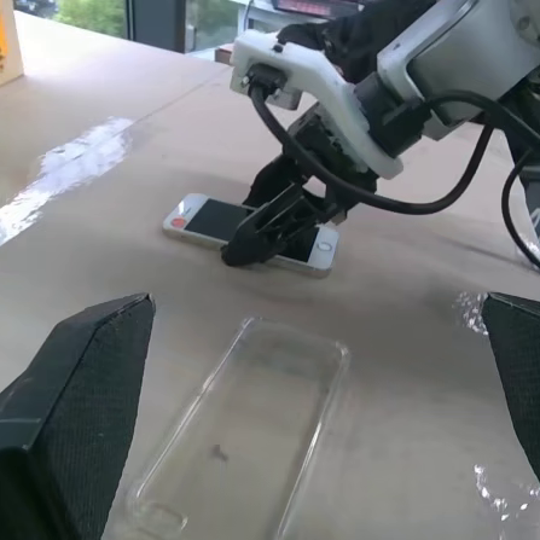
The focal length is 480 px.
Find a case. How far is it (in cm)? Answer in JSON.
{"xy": [212, 507], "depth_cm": 18.7}
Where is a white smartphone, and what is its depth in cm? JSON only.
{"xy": [201, 220], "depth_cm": 33.6}
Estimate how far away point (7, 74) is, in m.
0.495
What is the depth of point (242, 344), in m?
0.257
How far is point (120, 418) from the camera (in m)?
0.080
